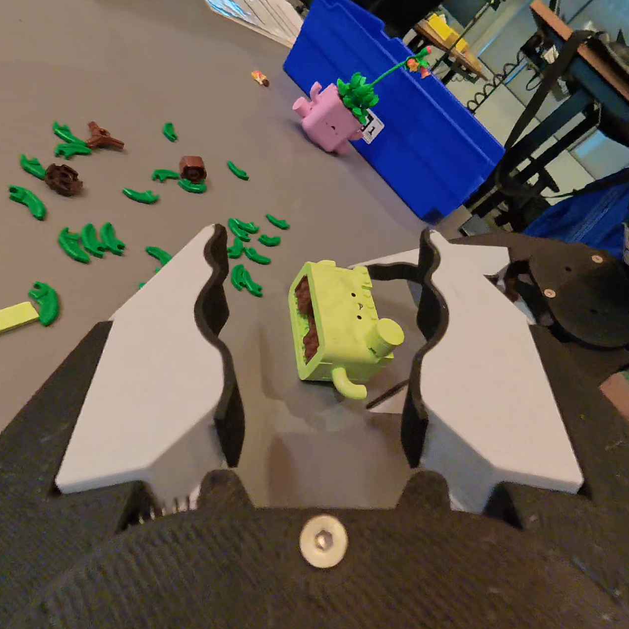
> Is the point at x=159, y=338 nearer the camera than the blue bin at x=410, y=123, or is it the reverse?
the point at x=159, y=338
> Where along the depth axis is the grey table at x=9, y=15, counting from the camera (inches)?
9.4 in
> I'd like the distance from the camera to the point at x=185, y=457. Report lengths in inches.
2.7 in
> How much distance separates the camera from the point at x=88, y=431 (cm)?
7.2 cm
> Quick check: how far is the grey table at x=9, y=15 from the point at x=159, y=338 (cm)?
29.1 cm
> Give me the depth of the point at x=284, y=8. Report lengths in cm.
65.7 cm
